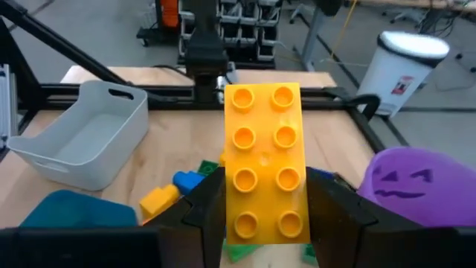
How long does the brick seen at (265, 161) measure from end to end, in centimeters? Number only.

6.5

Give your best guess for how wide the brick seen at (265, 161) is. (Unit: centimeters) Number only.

3.3

